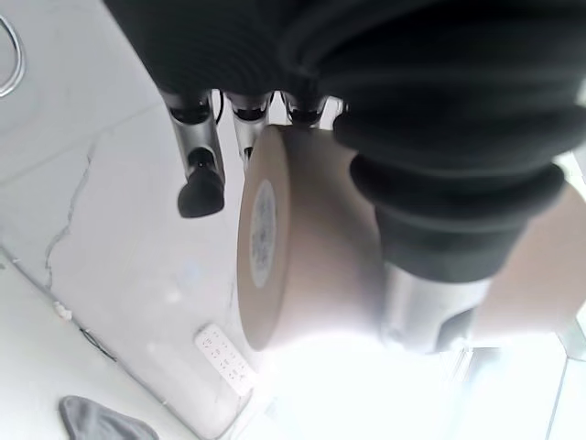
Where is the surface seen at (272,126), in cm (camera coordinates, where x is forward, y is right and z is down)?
(10.4, -0.9, -4.0)

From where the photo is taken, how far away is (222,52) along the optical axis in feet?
0.233

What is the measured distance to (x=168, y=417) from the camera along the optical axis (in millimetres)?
662

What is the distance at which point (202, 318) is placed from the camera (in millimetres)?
784

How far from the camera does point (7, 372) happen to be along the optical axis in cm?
29.3

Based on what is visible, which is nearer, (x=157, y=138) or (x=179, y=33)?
(x=179, y=33)

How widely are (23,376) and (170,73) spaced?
1.343ft

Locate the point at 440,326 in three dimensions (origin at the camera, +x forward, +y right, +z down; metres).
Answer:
(0.078, 0.040, 0.026)

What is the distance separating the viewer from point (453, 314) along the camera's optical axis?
0.251 feet

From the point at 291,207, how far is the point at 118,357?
2.583 ft

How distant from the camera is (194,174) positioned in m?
0.116

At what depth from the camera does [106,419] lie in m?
0.376

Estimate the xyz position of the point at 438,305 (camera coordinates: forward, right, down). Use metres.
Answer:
(0.075, 0.037, 0.019)

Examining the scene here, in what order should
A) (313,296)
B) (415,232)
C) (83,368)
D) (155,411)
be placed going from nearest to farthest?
(415,232) → (313,296) → (83,368) → (155,411)

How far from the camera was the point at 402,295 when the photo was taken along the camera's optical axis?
78mm

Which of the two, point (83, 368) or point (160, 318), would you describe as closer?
point (83, 368)

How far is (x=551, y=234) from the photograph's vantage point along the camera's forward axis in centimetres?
9.9

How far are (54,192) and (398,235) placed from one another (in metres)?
0.841

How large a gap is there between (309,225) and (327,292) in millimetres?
22

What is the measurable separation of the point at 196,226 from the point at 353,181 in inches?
31.35

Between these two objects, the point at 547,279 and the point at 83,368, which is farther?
the point at 83,368

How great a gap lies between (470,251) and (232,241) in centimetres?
82.6

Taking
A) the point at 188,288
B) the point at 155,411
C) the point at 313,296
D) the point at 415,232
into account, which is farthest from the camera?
the point at 188,288
